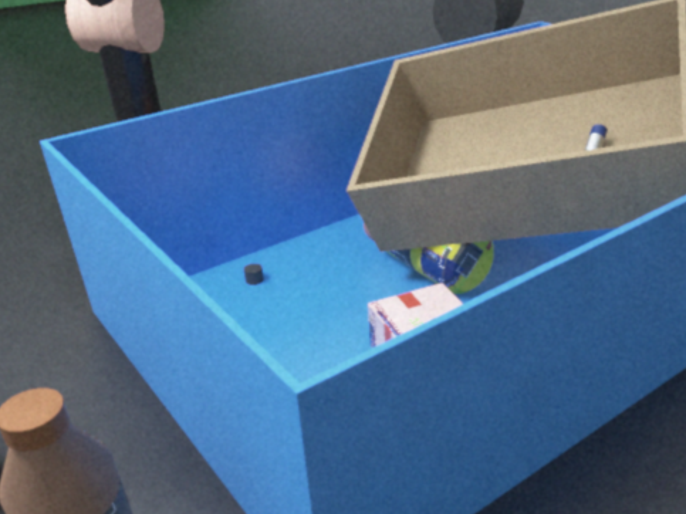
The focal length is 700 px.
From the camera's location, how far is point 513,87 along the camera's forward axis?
717mm

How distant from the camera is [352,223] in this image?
2.633 ft

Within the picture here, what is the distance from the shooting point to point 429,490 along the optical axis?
402 mm

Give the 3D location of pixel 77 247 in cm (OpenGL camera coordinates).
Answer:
(-23.2, 0.7, -62.9)

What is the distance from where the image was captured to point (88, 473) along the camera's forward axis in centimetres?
34.8

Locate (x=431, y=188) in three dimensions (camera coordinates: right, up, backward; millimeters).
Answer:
(74, 57, -587)

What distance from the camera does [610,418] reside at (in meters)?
0.51

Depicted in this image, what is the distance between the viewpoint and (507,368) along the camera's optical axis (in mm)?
398

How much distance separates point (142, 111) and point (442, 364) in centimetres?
67.7

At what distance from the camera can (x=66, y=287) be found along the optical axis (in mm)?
723

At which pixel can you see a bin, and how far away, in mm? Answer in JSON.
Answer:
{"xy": [530, 118], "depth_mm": 705}

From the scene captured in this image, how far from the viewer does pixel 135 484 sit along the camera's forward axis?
1.601 ft
